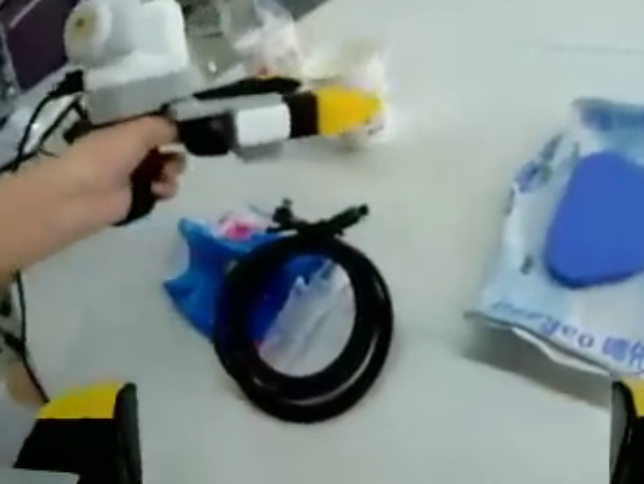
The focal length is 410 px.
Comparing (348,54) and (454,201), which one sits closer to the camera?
(454,201)

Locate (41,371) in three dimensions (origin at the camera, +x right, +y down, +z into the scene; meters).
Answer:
(-0.278, 0.130, 0.319)

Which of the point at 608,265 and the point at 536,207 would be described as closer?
the point at 608,265

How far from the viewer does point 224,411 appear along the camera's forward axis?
229 mm

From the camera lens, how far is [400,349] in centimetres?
21.5

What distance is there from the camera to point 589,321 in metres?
0.17

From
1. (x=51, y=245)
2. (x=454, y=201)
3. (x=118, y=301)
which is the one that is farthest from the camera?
(x=118, y=301)

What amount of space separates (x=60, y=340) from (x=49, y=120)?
11.93 inches

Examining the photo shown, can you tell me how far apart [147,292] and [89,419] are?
0.26 m

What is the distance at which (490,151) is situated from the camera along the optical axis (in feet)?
0.95

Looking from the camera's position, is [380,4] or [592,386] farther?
[380,4]

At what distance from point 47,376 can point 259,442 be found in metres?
0.25

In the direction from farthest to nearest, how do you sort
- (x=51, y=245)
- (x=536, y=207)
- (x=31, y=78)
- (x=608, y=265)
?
1. (x=31, y=78)
2. (x=536, y=207)
3. (x=51, y=245)
4. (x=608, y=265)

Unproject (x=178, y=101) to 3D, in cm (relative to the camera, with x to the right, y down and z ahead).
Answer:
(-8.6, -8.0, 21.9)

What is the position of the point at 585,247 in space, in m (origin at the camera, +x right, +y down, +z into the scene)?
(0.144, 0.006, 0.193)

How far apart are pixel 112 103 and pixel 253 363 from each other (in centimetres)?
16.4

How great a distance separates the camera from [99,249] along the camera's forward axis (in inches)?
16.44

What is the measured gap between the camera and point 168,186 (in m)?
0.26

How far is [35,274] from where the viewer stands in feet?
1.48

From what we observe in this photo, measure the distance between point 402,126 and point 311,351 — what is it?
22.0 cm

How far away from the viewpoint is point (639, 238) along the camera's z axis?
0.18 meters

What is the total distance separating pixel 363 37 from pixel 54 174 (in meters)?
0.49

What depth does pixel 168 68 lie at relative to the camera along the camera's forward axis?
0.668 feet
